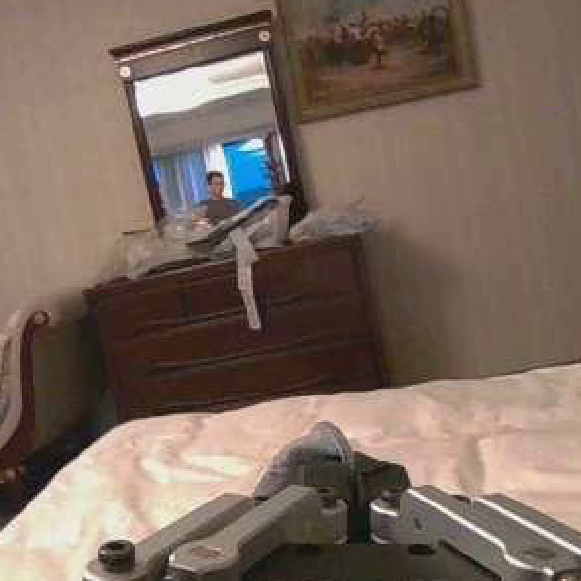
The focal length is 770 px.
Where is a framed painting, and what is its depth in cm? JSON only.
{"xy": [377, 34], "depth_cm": 342.6}
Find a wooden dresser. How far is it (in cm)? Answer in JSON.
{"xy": [181, 348], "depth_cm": 321.1}
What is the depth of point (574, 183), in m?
3.437
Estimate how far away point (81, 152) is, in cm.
366.6
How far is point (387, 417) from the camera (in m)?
1.451
